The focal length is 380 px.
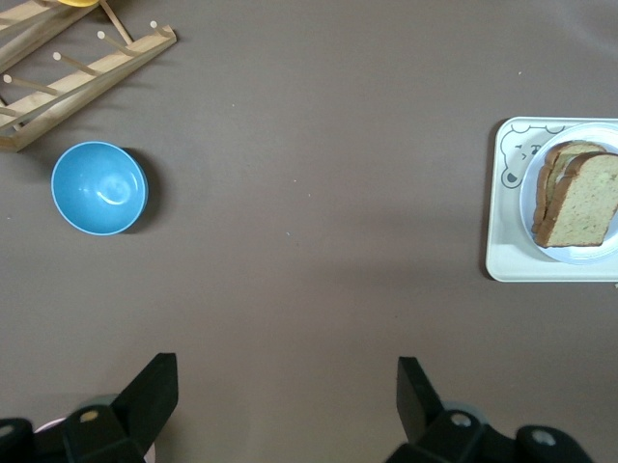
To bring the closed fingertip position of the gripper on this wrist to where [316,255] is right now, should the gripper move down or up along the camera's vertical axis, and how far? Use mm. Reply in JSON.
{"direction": "up", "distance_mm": 31}

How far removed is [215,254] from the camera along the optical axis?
1.995 ft

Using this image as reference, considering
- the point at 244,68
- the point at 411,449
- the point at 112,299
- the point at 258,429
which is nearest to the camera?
the point at 411,449

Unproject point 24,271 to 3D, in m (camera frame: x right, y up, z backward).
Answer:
(-0.467, -0.058, -0.603)

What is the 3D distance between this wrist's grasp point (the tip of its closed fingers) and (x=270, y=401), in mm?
538

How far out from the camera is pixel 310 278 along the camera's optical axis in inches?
24.36

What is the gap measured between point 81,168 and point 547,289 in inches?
30.42

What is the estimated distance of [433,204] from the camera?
0.607 meters

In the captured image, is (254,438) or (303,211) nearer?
(303,211)

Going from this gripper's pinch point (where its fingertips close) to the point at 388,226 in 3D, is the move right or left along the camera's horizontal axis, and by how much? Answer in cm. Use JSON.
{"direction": "right", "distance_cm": 13.5}

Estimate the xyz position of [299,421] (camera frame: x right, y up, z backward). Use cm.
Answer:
(-2.2, -32.6, -65.5)

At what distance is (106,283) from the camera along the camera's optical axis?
61.0 cm

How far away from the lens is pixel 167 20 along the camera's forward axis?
554mm

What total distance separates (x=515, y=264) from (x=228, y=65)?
22.19 inches

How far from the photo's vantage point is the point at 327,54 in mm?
568

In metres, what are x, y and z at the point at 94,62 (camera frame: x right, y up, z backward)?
(-0.331, 0.264, -0.563)

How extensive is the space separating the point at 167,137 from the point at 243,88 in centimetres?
14.1

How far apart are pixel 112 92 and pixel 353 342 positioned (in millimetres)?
555

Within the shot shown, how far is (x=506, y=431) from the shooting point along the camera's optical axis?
67.0 cm

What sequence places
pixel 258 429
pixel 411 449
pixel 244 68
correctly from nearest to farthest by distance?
pixel 411 449
pixel 244 68
pixel 258 429

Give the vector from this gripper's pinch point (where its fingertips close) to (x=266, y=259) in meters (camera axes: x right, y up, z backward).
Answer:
(-0.065, 0.023, -0.448)

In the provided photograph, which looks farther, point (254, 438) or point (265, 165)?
point (254, 438)

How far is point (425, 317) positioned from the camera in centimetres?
63.5

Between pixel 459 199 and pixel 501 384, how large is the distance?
34.0 centimetres

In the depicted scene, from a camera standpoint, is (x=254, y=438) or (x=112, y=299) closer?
(x=112, y=299)

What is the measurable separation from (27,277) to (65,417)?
9.86 inches

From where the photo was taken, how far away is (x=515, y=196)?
0.609 metres
